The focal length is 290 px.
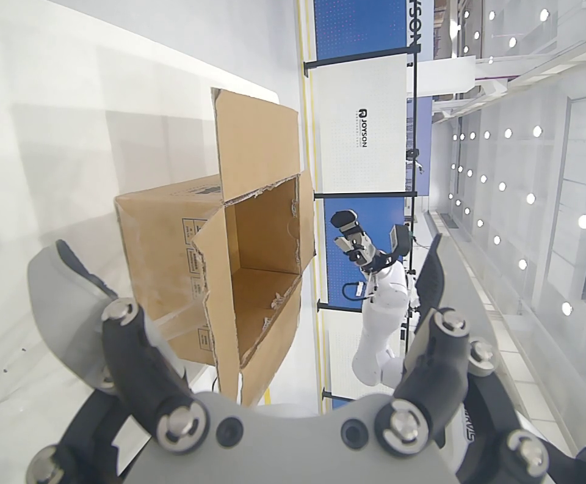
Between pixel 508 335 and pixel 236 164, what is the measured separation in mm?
7209

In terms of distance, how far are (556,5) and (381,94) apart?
364.6 centimetres

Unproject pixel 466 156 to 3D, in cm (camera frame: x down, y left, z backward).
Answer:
(-203.5, -413.7, -673.2)

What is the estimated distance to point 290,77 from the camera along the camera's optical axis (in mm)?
2719

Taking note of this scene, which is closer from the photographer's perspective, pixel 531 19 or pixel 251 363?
pixel 251 363

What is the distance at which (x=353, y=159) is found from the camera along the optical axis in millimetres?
3182

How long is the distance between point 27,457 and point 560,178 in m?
6.625

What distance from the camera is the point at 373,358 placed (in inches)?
32.64

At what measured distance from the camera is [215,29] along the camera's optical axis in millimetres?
1584

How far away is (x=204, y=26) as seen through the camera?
149.5 centimetres

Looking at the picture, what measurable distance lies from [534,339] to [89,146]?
7.038 metres

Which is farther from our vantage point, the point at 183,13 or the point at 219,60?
the point at 219,60

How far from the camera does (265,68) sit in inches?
87.18

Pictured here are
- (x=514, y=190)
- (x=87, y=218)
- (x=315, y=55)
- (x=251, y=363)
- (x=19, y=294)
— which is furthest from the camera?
(x=514, y=190)

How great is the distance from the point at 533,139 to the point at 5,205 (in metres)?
7.096

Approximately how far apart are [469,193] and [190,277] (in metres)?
8.024

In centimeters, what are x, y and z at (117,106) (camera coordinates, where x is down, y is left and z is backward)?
(-17.4, 22.6, -36.0)

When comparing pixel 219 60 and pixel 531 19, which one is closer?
pixel 219 60

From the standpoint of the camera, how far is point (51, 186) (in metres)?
0.295

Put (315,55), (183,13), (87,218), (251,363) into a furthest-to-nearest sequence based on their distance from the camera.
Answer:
(315,55)
(183,13)
(251,363)
(87,218)

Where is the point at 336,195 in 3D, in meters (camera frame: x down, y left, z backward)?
(-0.539, -0.510, -3.401)

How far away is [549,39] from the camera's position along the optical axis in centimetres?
398.6

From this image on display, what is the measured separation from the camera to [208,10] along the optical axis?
59.09 inches
